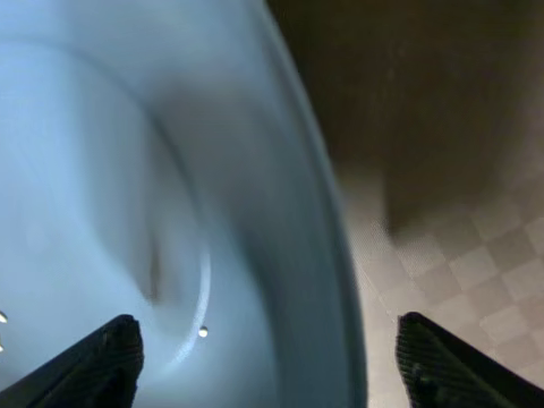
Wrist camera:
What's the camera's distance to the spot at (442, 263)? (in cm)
The depth is 12.0 cm.

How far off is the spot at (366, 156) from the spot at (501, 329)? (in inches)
About 3.0 in, straight-line.

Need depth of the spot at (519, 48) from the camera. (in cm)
It's 10.1 cm away.

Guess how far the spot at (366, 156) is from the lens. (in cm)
Roughly 11.2 cm from the viewpoint.

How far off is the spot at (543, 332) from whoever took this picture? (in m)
It's 0.126 m away.

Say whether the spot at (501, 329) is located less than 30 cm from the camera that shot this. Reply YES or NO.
YES

